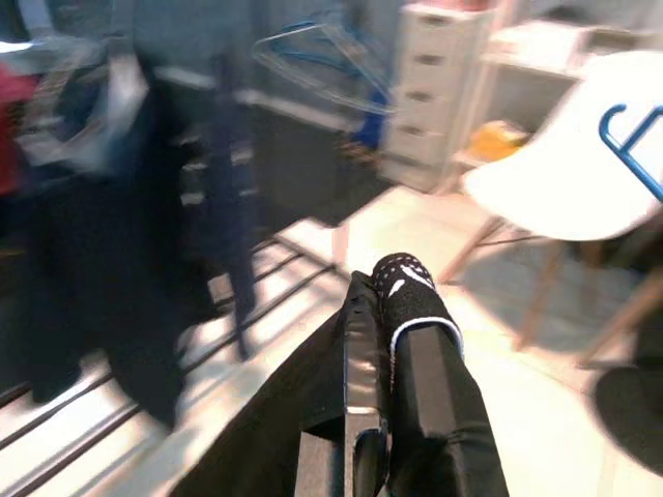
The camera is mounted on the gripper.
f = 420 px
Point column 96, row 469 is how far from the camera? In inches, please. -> about 32.3 in
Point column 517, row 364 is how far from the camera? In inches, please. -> about 43.1 in
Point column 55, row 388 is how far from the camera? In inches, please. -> about 22.4 in
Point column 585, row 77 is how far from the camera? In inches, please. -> about 43.0 in
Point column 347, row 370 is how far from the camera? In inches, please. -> about 2.6 in
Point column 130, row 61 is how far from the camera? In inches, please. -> about 19.3 in
